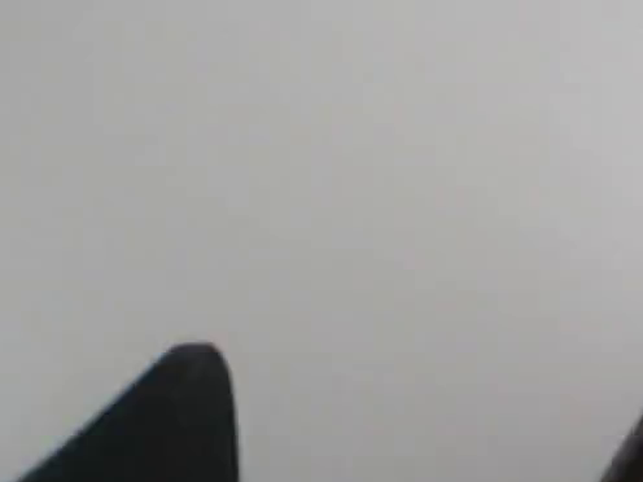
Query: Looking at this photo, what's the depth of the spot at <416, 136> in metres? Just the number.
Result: 0.421
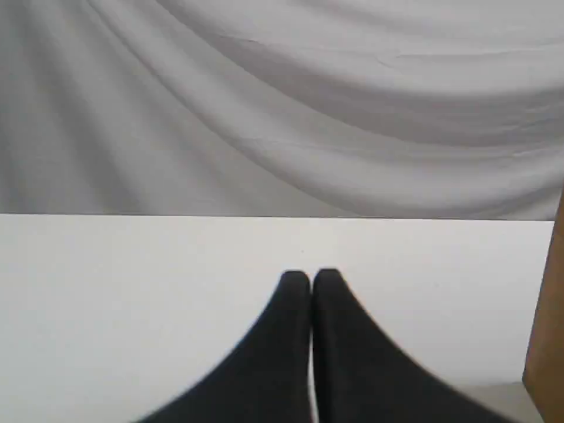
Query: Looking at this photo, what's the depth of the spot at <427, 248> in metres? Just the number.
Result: 0.632
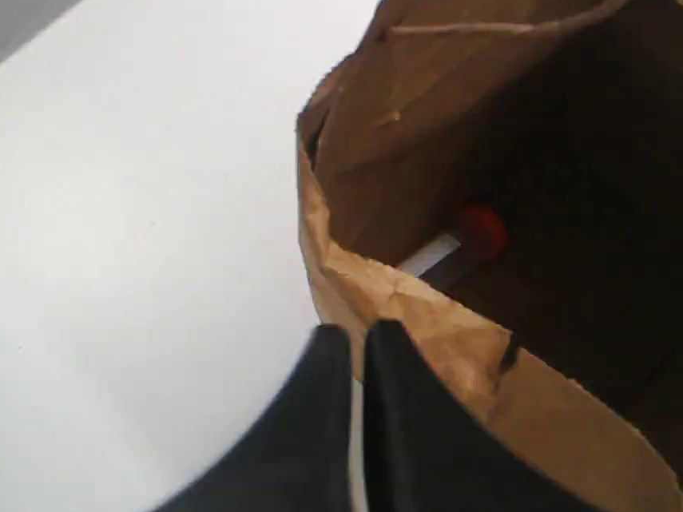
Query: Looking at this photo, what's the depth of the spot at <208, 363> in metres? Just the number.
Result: 0.463
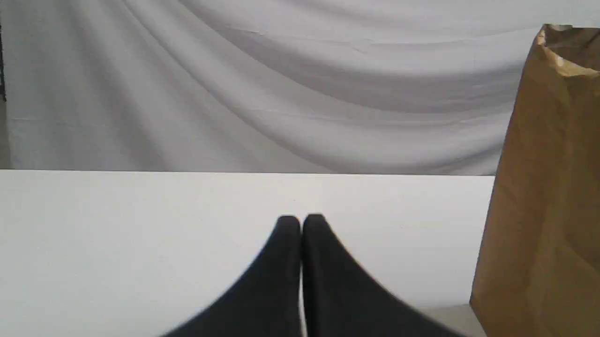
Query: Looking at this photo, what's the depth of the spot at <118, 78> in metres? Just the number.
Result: 0.955
